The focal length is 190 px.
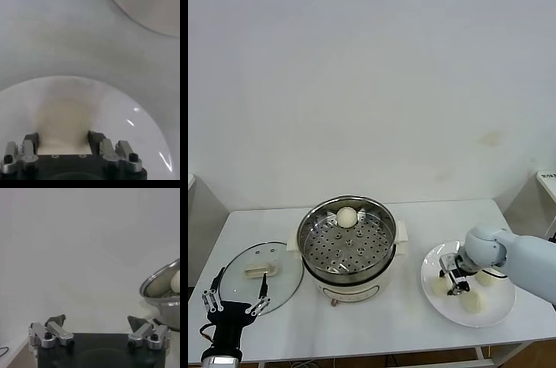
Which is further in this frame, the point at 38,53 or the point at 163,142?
the point at 163,142

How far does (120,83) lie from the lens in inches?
10.96

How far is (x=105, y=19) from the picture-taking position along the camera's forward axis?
0.27m

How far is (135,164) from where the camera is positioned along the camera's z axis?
0.15 metres

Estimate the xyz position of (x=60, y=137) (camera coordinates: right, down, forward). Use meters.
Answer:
(-0.040, 0.063, 0.248)

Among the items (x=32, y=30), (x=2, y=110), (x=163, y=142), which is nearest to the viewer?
(x=2, y=110)

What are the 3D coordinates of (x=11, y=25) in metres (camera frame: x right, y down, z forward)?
(-0.099, -0.082, 0.227)

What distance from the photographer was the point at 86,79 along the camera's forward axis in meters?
0.24

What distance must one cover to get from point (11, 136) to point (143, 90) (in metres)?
0.19

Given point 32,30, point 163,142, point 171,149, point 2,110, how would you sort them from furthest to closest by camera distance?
point 171,149, point 163,142, point 32,30, point 2,110

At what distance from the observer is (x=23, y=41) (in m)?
0.23

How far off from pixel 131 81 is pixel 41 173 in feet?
0.62

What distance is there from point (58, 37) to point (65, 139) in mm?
137

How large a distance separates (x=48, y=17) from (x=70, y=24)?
3.1cm

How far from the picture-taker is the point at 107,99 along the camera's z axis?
25.0 centimetres

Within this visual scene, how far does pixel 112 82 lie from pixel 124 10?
9.9cm

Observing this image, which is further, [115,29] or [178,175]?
[178,175]

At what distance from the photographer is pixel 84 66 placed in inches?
10.25

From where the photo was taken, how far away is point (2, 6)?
0.734ft

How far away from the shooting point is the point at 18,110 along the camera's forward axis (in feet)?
0.71

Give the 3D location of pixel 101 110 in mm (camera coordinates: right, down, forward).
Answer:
(13, 27, 253)

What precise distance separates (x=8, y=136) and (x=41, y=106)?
0.06 m
